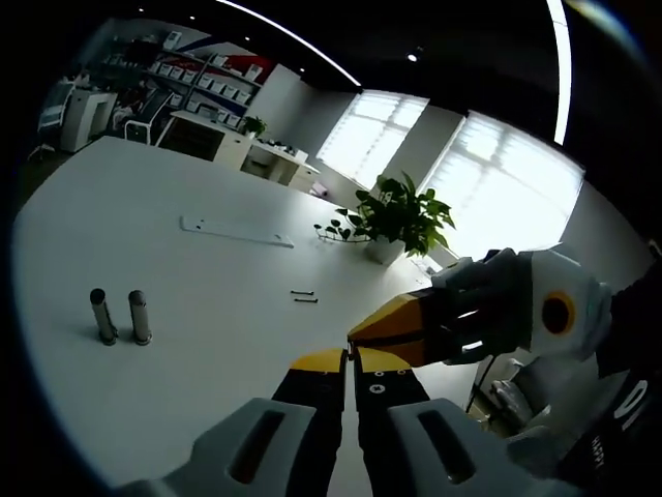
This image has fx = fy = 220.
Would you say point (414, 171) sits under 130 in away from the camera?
yes

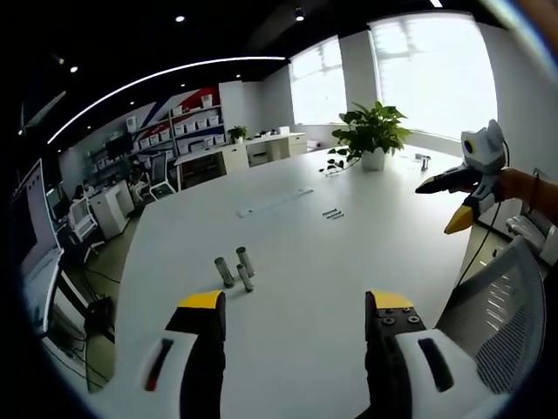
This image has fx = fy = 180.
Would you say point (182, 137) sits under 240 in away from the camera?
yes

